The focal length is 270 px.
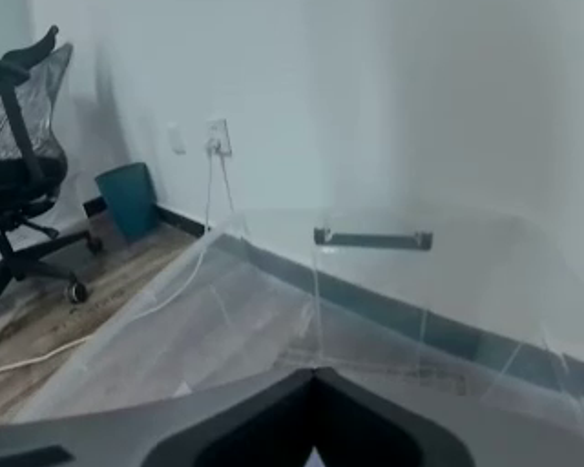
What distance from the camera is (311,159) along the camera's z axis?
49.6 centimetres

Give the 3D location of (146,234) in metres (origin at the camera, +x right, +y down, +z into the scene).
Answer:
(-0.619, 0.004, 1.109)

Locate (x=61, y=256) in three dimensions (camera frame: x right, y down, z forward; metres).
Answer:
(-1.015, 0.100, 1.021)

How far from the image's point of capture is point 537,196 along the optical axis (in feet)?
0.898

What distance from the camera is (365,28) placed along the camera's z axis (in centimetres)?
32.8

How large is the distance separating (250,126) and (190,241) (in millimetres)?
588

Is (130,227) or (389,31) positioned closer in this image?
(389,31)

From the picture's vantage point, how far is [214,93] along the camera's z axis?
1.982ft

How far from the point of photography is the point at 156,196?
111.5 centimetres

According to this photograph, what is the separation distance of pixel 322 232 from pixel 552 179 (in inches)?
12.71

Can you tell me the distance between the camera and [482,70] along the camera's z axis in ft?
0.852

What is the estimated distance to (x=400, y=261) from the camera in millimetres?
411

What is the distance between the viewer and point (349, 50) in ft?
1.180

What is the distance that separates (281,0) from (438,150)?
363 mm

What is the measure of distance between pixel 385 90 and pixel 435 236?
22.4 centimetres

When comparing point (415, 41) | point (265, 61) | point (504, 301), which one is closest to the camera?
point (415, 41)

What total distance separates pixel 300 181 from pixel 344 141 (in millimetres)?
134

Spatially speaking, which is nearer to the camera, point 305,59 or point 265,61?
point 305,59

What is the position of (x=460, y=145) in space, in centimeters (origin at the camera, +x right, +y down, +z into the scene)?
(22.3, -11.8, 31.9)

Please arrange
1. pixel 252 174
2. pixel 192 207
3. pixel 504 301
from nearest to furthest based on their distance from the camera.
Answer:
pixel 504 301 → pixel 252 174 → pixel 192 207

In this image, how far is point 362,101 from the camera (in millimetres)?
385

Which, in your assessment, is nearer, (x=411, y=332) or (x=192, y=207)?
(x=411, y=332)

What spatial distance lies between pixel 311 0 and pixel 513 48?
0.995 ft
